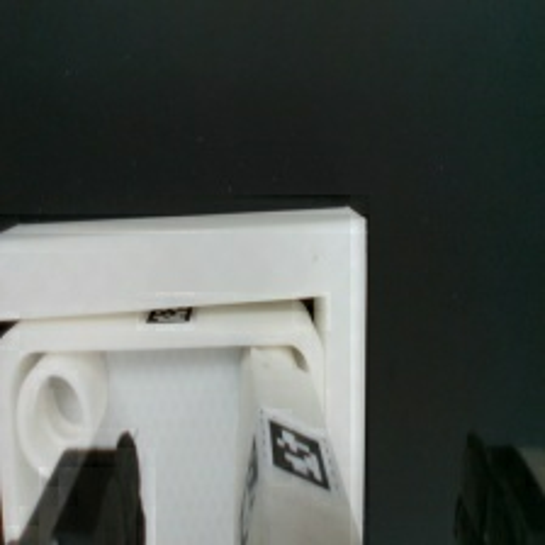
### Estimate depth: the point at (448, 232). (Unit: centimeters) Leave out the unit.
21.8

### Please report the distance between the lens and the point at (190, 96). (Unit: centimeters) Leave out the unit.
19.6

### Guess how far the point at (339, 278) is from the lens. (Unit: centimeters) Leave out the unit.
18.5

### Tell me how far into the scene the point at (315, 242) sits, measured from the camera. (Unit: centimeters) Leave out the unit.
18.3

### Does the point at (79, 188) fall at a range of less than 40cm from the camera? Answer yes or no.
Yes.

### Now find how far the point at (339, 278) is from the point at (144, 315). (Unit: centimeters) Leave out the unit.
9.3

